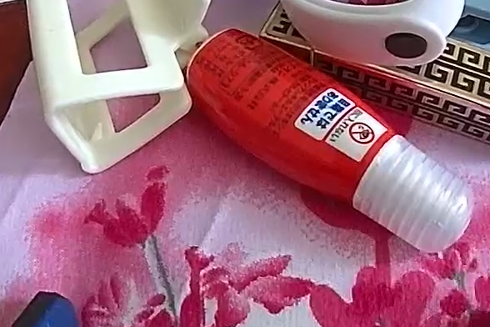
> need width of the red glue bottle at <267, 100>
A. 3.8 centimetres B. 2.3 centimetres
B
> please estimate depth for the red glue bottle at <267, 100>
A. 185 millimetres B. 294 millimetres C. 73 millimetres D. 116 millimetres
D
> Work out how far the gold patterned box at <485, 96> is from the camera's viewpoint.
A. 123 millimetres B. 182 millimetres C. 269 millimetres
A
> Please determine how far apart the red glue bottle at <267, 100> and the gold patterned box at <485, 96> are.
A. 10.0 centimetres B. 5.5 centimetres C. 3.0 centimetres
B
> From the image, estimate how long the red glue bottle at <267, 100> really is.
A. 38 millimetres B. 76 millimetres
B
